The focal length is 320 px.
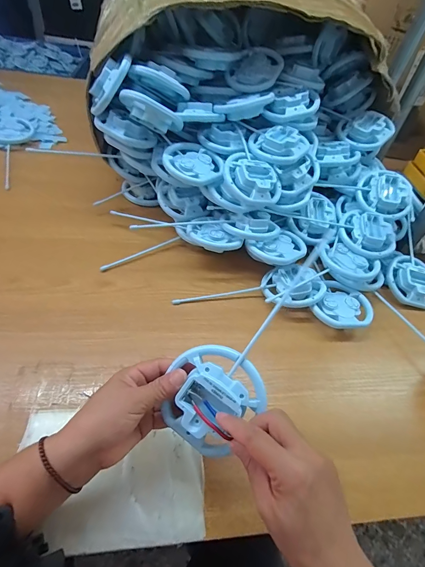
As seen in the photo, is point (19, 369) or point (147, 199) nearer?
point (19, 369)

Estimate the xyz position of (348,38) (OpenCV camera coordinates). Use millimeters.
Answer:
(267, -479, 630)

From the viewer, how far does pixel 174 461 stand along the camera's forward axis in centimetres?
36.1

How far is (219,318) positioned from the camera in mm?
501

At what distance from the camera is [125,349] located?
1.499 feet

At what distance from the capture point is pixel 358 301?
528 millimetres

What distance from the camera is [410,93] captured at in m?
0.742

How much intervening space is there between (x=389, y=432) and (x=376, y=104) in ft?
2.048

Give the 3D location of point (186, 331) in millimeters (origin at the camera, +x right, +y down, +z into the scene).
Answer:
(-39, 74, 485)

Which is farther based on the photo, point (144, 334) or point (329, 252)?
point (329, 252)

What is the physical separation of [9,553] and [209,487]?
0.186 meters

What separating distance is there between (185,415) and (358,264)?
1.305 feet

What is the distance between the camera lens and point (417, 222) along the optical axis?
0.608 metres

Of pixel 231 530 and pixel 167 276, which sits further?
pixel 167 276

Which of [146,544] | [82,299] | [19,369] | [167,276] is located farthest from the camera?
[167,276]

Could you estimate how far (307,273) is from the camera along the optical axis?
1.718 feet

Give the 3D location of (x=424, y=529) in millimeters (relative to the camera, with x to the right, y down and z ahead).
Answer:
(654, 757, 974)

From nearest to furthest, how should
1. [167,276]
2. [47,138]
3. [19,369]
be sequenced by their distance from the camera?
1. [19,369]
2. [167,276]
3. [47,138]

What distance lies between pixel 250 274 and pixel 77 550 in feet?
1.401

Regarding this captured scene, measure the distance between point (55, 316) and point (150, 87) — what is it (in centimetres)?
40.0

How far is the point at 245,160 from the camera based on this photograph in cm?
51.9

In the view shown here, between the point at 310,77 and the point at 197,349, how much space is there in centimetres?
56.7

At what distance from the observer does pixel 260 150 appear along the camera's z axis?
545mm
